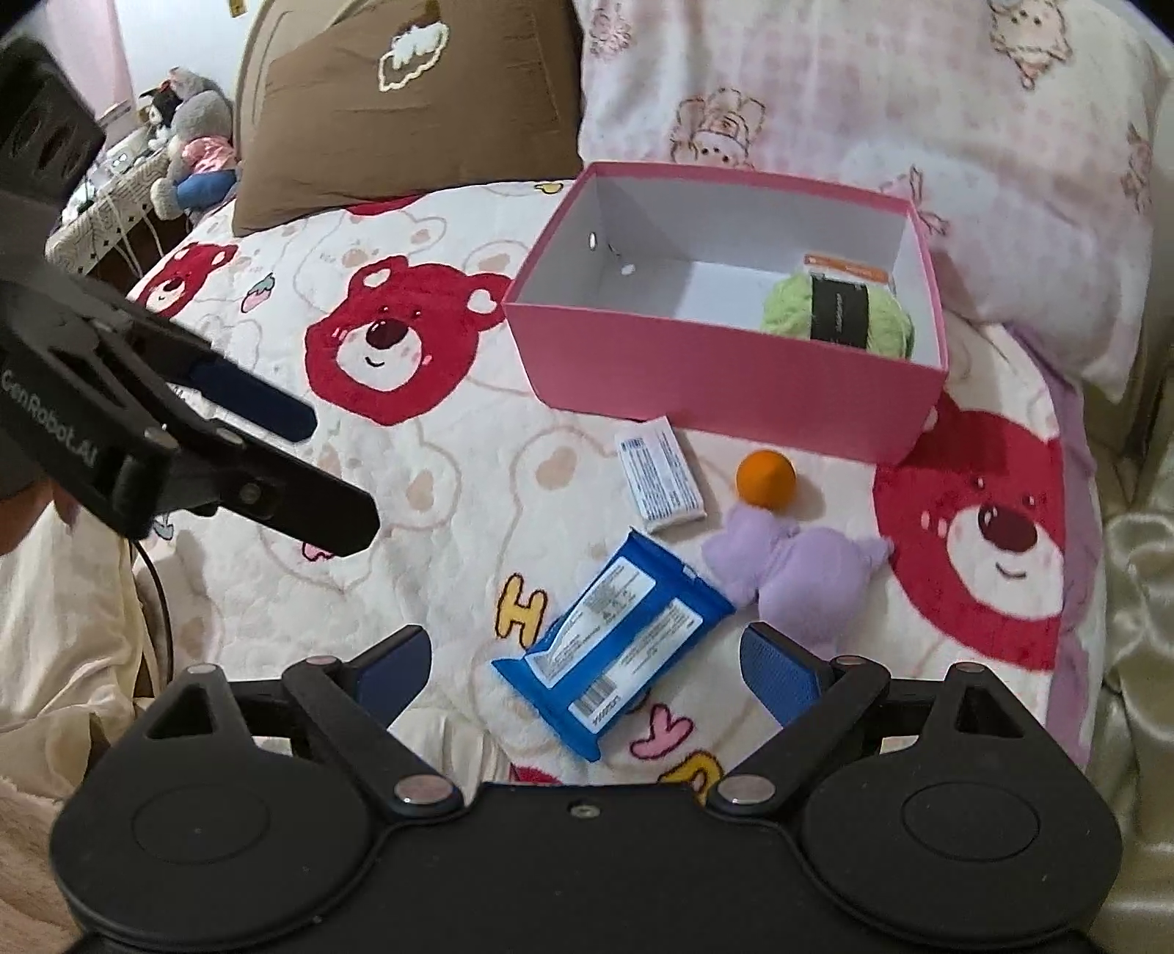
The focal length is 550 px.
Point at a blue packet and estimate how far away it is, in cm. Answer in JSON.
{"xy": [646, 610], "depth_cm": 30.8}
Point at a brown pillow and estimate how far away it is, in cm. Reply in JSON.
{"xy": [409, 97], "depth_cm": 52.7}
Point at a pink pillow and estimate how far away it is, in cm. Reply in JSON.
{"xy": [984, 166], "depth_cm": 30.7}
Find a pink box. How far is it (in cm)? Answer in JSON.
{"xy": [617, 352], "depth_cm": 33.5}
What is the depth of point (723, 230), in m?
0.43
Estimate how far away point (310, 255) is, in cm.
62.0
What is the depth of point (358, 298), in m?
0.54
